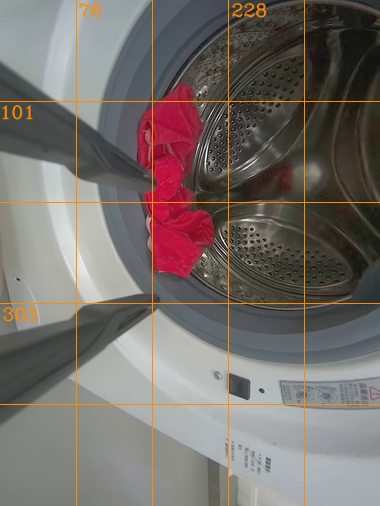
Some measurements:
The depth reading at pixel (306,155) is 20 in.
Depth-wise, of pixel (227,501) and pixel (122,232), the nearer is pixel (122,232).
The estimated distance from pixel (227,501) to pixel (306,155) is 75 in.
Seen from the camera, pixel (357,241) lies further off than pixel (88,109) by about 7 in.
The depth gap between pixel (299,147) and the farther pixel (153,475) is 20 in.
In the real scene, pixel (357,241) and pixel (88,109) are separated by 19 in, point to point.
